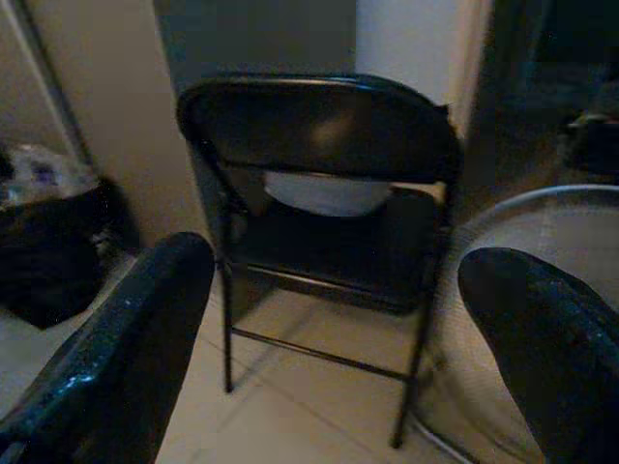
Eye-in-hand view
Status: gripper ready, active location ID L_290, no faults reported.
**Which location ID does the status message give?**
L_290

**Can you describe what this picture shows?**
A black folding chair seen from behind stands on a tiled floor in a dim room, with a light-coloured object on its seat, a dark bag on the left, a round metal-rimmed object on the right, and two dark gripper fingers in the foreground.

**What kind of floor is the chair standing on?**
It is standing on a light-coloured tiled floor.

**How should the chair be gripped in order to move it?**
Firmly by the top of its backrest.

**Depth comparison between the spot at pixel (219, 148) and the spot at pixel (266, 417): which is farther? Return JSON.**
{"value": "spot at pixel (266, 417)"}

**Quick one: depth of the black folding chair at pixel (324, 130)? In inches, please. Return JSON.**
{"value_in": 19.6}

